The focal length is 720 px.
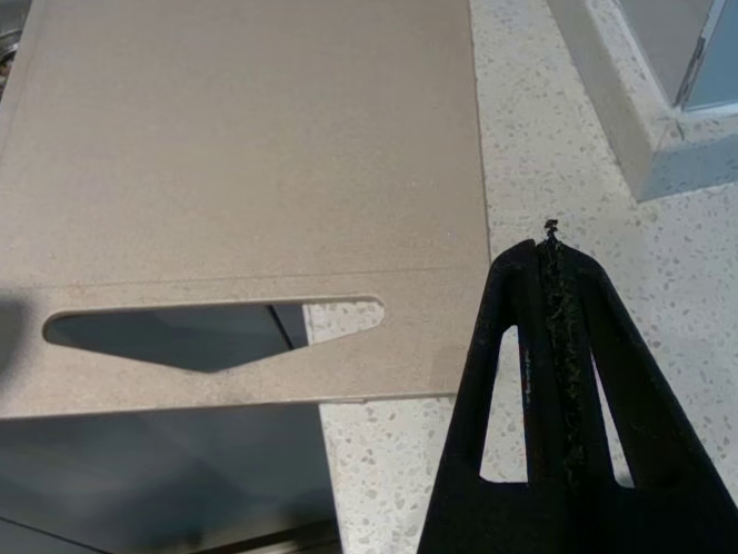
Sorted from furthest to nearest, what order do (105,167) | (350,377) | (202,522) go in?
1. (202,522)
2. (105,167)
3. (350,377)

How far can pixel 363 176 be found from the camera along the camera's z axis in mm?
367

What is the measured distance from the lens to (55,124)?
0.41 meters

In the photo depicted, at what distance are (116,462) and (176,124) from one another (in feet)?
1.30

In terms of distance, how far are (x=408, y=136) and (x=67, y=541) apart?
2.427 feet

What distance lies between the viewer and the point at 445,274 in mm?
334

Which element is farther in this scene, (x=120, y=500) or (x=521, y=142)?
(x=120, y=500)

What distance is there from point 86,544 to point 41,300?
677 millimetres

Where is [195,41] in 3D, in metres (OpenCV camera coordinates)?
(-0.096, -0.133, 0.426)

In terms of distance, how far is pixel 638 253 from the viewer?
0.33m

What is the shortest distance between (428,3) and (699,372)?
0.26m

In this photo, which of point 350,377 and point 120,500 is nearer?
point 350,377

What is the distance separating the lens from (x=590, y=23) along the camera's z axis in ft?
1.13

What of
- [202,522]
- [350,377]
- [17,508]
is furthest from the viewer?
[202,522]

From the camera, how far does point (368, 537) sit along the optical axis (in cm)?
28.7

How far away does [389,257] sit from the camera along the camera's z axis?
34.3cm

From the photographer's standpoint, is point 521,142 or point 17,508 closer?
point 521,142

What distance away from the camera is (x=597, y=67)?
0.35 metres

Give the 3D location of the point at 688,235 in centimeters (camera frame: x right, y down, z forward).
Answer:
(15.7, -2.1, 33.4)

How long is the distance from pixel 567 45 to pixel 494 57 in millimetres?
43

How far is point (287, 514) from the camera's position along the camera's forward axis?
3.403 feet

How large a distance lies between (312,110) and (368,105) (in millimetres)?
30

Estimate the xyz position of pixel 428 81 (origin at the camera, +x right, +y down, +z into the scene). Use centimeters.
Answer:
(3.3, -10.6, 39.2)
